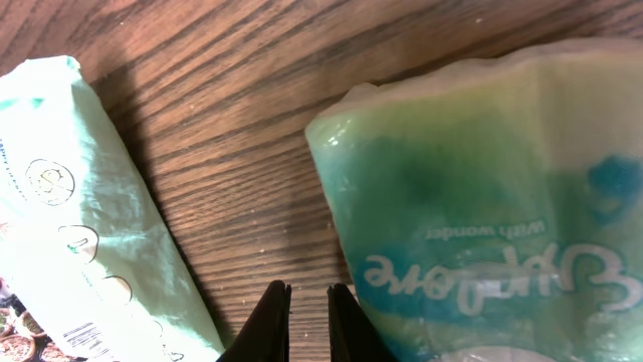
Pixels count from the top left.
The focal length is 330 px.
The fingertips will meet the teal packet at (x=478, y=156) after a gripper-frame move of 2.6 centimetres right, 5.3 centimetres up and 2.3 centimetres back.
The alignment correction needed for the barcode at (x=83, y=337) in the tool frame is 9.4 centimetres left and 4.0 centimetres down.
